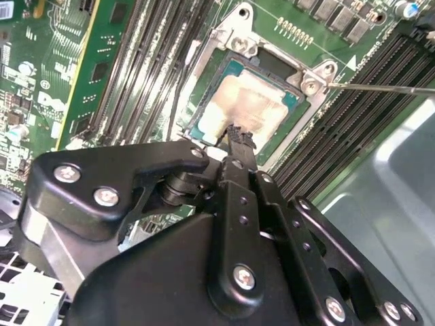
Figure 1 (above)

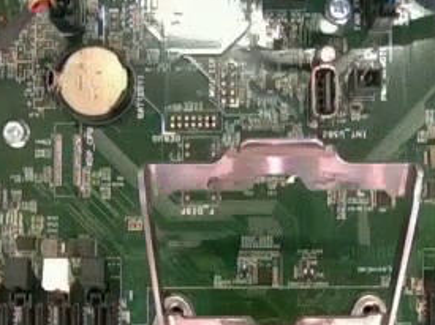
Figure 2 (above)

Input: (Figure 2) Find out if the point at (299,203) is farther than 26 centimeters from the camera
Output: No
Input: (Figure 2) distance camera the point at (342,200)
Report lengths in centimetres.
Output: 17.9
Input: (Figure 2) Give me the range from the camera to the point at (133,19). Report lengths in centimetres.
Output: 18.9
